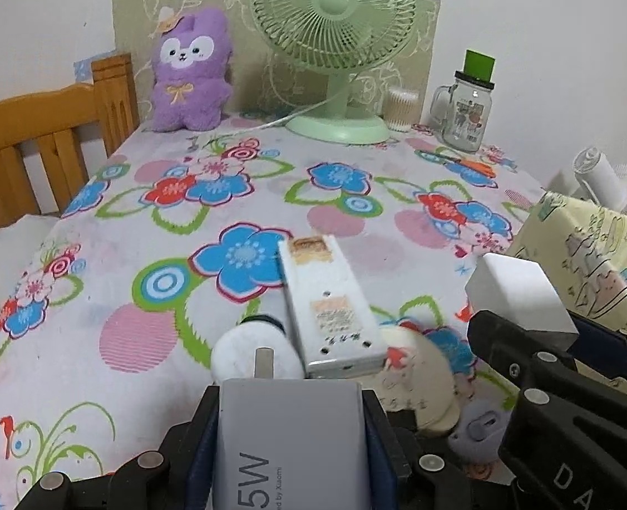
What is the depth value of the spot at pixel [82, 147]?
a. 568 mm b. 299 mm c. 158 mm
a.
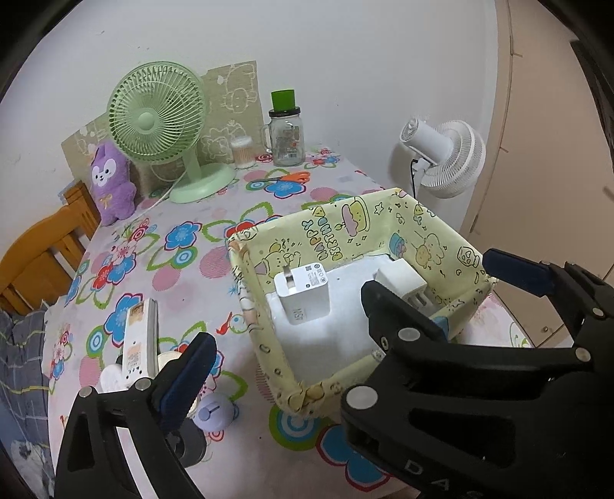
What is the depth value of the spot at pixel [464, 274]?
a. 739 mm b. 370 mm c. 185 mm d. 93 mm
c.
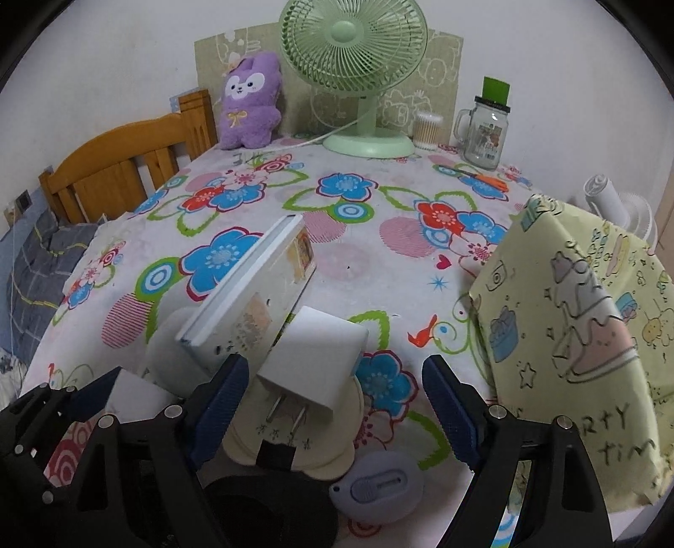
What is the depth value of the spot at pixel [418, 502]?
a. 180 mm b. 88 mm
b.
